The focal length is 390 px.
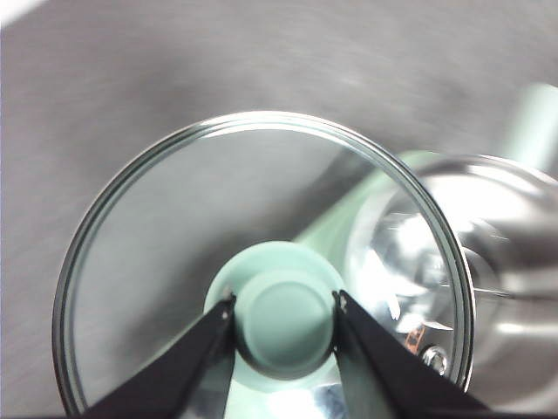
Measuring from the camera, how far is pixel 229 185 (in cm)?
37.9

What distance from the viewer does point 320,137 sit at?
167 millimetres

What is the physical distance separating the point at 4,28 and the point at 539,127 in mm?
511

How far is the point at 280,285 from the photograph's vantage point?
10.8 centimetres

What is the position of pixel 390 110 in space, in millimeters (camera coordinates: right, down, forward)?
(107, -102, 407)

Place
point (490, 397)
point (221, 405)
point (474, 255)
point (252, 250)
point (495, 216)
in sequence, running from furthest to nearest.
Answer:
1. point (474, 255)
2. point (495, 216)
3. point (490, 397)
4. point (252, 250)
5. point (221, 405)

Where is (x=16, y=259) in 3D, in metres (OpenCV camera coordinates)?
(-0.245, 0.045, 0.362)

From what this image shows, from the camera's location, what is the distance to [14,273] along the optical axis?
1.178ft

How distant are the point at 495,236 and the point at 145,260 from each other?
29.0 centimetres

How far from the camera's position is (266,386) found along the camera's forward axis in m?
0.109

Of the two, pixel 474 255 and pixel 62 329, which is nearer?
pixel 62 329

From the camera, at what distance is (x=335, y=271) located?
0.121 metres

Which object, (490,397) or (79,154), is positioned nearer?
(490,397)

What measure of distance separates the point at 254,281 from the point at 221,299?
0.018 meters

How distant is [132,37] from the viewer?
41.7 centimetres

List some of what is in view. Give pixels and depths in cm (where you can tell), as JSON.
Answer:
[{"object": "table", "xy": [219, 61], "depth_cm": 41.4}, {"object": "glass lid", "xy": [158, 236]}]

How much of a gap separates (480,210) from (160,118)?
302mm

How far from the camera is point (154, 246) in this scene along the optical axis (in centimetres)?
36.3
